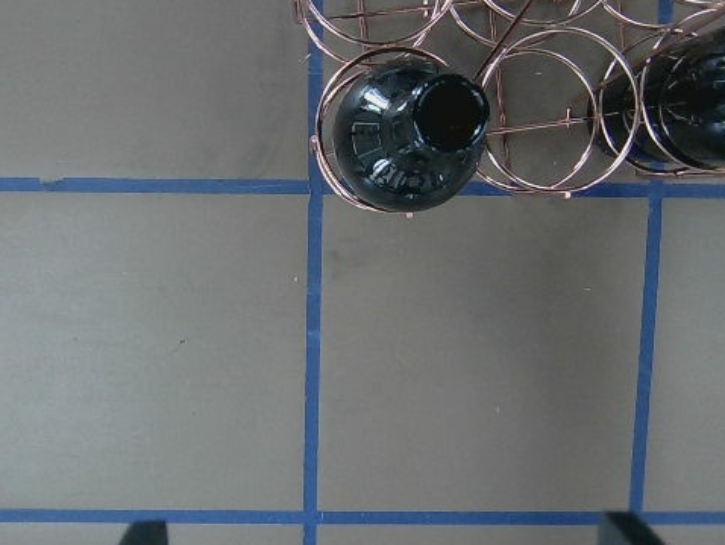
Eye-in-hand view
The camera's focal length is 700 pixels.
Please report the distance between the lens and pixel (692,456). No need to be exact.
52 cm.
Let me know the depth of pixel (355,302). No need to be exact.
50 cm.
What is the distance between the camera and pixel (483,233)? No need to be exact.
49 cm.
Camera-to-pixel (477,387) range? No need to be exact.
51 cm.
